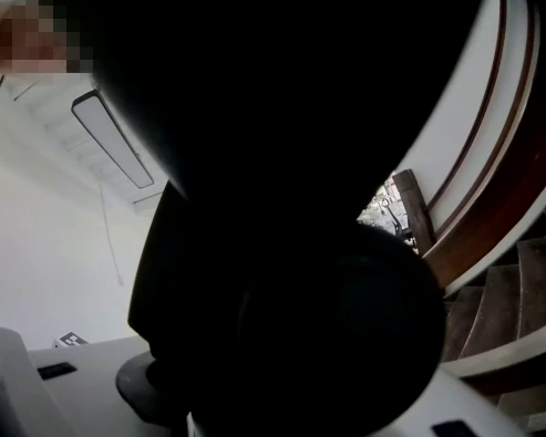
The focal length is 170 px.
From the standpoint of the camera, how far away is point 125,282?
4.246 feet

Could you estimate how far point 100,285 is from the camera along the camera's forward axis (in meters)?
0.880

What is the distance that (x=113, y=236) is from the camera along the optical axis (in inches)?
54.98

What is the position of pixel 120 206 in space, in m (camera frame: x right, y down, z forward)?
(-2.115, -0.249, 1.798)

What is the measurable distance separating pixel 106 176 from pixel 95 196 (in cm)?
38.4

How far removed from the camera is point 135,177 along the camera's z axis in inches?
53.25

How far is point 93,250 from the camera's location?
968 mm

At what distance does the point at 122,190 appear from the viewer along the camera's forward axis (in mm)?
1869

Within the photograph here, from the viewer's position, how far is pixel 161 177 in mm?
2135

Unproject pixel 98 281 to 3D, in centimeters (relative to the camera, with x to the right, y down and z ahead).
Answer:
(-143.7, 47.8, 87.5)

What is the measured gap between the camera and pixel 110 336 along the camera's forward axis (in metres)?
0.712

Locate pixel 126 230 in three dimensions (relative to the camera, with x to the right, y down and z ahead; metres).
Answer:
(-1.985, 0.105, 1.783)

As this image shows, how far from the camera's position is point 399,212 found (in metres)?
3.093
